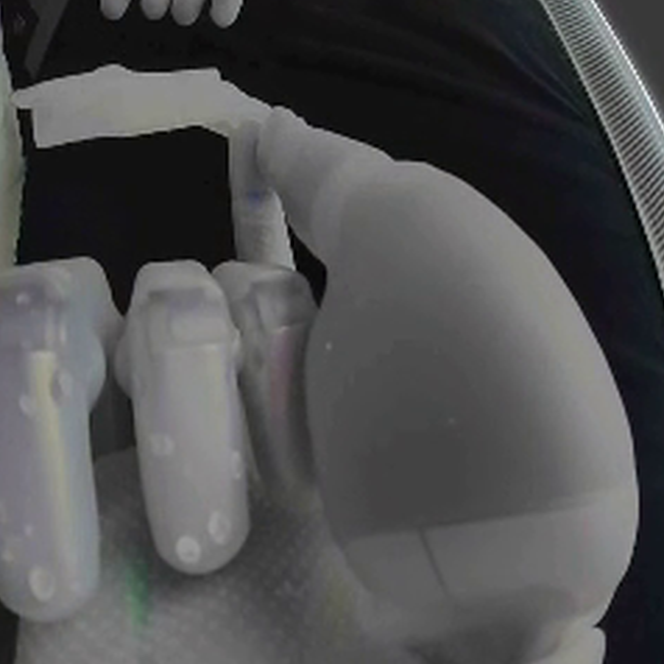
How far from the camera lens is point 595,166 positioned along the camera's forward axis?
3.490 feet

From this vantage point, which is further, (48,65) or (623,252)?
(623,252)

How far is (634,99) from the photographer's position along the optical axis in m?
0.985

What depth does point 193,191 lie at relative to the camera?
0.636 m

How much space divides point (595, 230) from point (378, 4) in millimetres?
884

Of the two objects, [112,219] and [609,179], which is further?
[609,179]

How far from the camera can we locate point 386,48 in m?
0.895

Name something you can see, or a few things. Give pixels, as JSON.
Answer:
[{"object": "mask", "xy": [124, 107]}]

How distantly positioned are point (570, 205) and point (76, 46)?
1.379 meters

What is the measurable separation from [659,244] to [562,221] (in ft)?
1.554

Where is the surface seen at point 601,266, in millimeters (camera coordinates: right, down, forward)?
(795, -119, 936)

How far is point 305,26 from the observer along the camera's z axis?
2.708 ft

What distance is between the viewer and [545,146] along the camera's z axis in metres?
1.000

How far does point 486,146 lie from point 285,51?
57.5 cm

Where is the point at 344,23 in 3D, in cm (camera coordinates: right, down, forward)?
(3.3, -66.9, 87.1)

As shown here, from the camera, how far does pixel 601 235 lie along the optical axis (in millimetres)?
973

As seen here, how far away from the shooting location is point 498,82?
1.013 meters
